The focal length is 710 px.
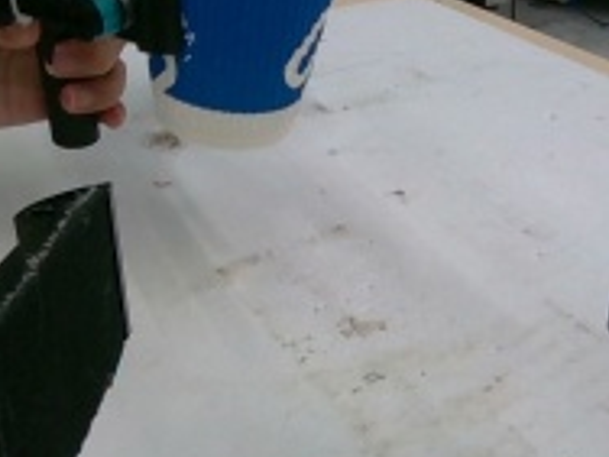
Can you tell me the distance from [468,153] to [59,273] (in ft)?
1.260

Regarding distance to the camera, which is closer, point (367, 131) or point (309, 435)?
point (309, 435)

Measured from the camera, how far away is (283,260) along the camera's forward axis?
1.153ft

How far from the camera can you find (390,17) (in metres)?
0.659

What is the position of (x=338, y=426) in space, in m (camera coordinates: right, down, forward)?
(0.013, 0.075, 0.265)

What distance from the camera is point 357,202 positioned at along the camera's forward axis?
0.395 m

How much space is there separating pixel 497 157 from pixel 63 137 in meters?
0.256

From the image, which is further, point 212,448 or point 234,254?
point 234,254

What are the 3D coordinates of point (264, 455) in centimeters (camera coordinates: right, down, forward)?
(-1.5, 8.3, 25.4)

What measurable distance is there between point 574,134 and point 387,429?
0.942 ft

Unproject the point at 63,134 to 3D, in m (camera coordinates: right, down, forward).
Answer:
(-0.117, -0.045, 0.346)

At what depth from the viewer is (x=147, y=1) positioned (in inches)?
9.24

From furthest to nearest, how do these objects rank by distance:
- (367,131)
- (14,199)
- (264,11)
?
(367,131) → (14,199) → (264,11)

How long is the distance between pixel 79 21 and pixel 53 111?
0.110m

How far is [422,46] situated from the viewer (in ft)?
1.973

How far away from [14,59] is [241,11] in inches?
6.05

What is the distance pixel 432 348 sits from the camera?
11.78 inches

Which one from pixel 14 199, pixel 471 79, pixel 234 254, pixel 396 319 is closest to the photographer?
pixel 396 319

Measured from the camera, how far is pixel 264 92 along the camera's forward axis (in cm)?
25.5

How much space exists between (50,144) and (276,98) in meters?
0.245

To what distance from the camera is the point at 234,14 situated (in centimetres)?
23.3

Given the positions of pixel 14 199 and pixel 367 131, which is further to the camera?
pixel 367 131

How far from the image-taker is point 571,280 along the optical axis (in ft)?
1.112
